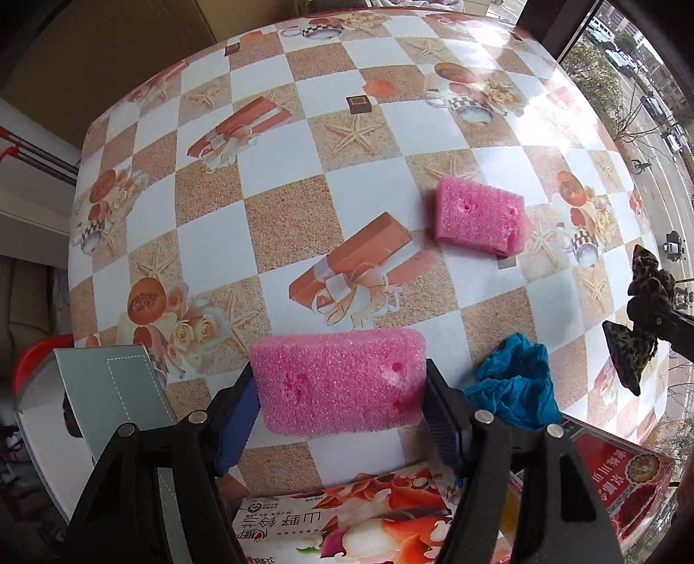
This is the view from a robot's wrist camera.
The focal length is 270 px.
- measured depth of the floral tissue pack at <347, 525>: 0.12 m
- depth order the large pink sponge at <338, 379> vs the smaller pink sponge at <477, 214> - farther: The smaller pink sponge
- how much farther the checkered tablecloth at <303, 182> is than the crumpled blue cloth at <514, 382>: 0.07 m
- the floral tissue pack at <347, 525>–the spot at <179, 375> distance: 0.17 m
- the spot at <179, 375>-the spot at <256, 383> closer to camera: The spot at <256, 383>
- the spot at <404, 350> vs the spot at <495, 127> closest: The spot at <404, 350>
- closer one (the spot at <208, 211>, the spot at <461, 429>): The spot at <461, 429>
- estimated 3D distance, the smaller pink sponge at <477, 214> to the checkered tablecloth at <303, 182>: 0.13 m
